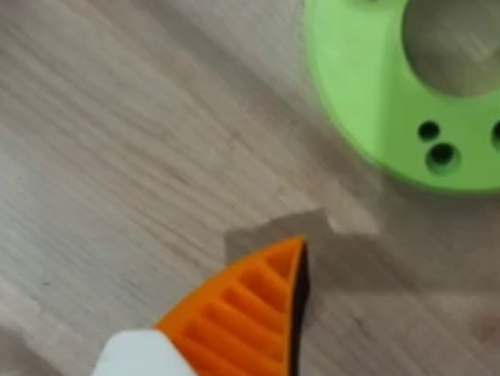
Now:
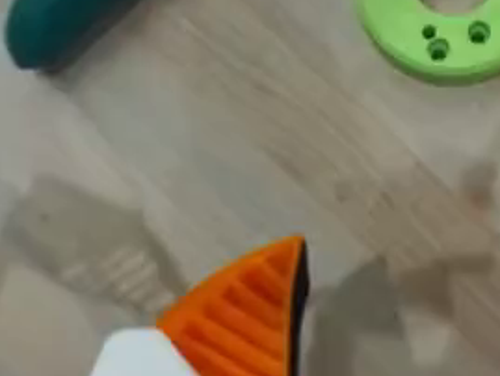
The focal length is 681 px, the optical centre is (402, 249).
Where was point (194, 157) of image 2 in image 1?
[82, 264]
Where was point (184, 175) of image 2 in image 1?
[73, 288]
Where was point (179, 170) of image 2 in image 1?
[63, 281]
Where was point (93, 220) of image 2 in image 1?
out of view
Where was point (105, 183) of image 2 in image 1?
out of view
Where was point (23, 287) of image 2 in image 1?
out of view
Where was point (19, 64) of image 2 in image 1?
out of view
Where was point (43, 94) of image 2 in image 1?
out of view
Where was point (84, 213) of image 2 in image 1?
out of view
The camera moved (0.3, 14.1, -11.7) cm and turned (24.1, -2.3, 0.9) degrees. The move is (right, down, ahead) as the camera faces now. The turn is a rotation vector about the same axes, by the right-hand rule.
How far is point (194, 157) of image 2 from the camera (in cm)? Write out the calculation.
Same point in image 1: (82, 264)
Lens distortion: small
Corrected for the turn = (82, 264) rotated by (-24.1, 2.3, -0.9) degrees = (86, 574)
Shift in y = 574 - 157 = 417 px
Pixels from centre = 574 - 249 = 325 px
Depth = (focal length × move down - pixels from centre × move ahead) / shift = (681 × 14.1 - 325 × (-11.7)) / 417 = (9602.1 - (-3802.5)) / 417 = 13404.6 / 417 = 32.1 cm
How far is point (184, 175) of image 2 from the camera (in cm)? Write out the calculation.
Same point in image 1: (73, 288)
Lens distortion: small
Corrected for the turn = (73, 288) rotated by (-24.1, 2.3, -0.9) degrees = (71, 603)
Shift in y = 603 - 175 = 428 px
Pixels from centre = 603 - 249 = 354 px
Depth = (focal length × move down - pixels from centre × move ahead) / shift = (681 × 14.1 - 354 × (-11.7)) / 428 = (9602.1 - (-4141.8)) / 428 = 13743.9 / 428 = 32.1 cm
